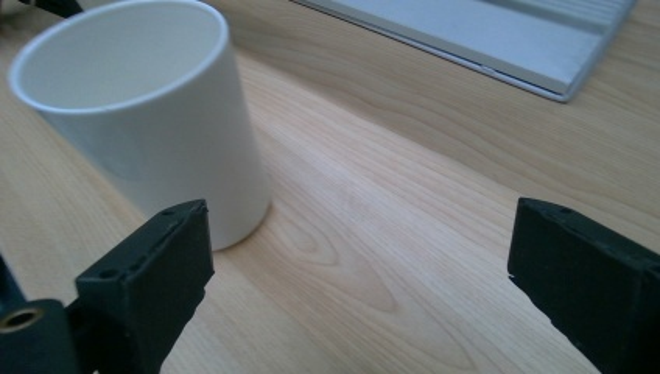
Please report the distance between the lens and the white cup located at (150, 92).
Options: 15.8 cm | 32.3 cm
15.8 cm
